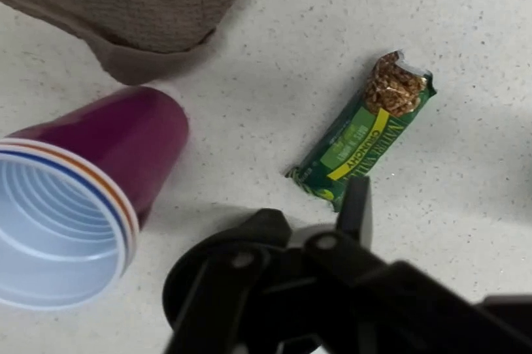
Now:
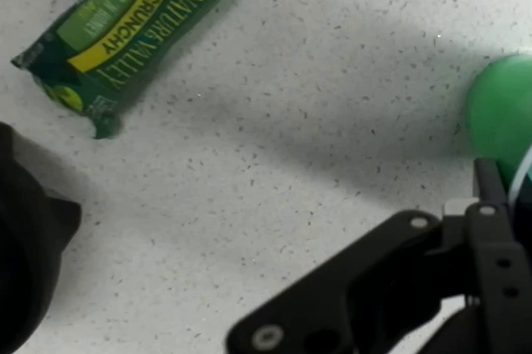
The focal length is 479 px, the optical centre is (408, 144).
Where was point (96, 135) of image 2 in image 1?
[334, 209]
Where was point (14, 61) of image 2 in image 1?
[286, 175]
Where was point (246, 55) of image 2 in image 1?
[422, 146]
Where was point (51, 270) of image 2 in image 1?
hidden
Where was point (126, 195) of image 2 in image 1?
hidden
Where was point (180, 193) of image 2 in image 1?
[384, 234]
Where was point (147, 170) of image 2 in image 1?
hidden
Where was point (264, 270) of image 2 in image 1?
[440, 275]
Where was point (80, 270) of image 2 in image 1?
hidden
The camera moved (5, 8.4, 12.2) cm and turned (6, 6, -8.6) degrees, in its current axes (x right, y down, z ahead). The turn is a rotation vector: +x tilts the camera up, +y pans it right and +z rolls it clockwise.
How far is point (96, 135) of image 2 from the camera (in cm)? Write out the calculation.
Match in image 1: (334, 209)
Lens distortion: small
Corrected for the turn = (334, 209) rotated by (-6, -6, 8.6) degrees = (267, 247)
Shift in x = 267 - 96 = 171 px
Pixels from centre = 267 - 408 = -141 px
Depth = (focal length × move right - pixels from centre × move ahead) / shift = (479 × 5 - (-141) × 12.2) / 171 = (2395 - (-1720.2)) / 171 = 4115.2 / 171 = 24.1 cm
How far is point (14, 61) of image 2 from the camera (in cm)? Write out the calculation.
Match in image 1: (286, 175)
Lens distortion: small
Corrected for the turn = (286, 175) rotated by (-6, -6, 8.6) degrees = (222, 204)
Shift in x = 222 - 14 = 208 px
Pixels from centre = 222 - 408 = -186 px
Depth = (focal length × move right - pixels from centre × move ahead) / shift = (479 × 5 - (-186) × 12.2) / 208 = (2395 - (-2269.2)) / 208 = 4664.2 / 208 = 22.4 cm
